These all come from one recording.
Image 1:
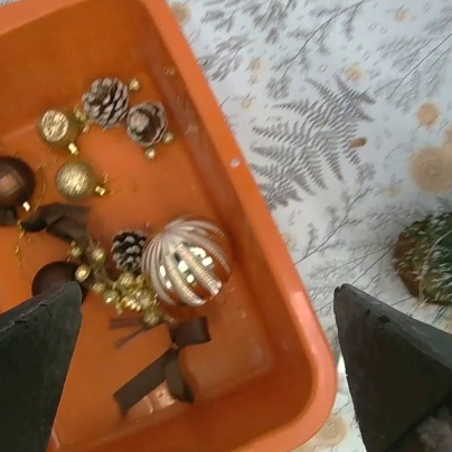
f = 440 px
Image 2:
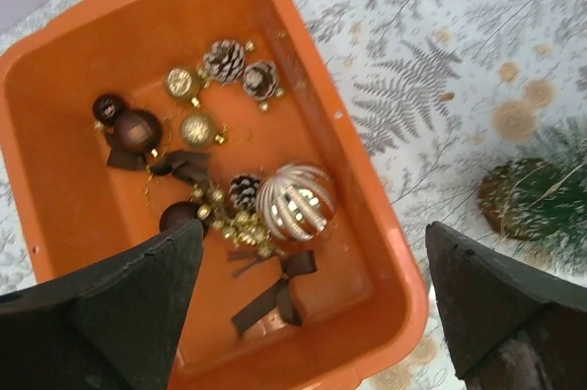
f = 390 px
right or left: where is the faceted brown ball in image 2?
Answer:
left
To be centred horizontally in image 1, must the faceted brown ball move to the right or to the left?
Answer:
right
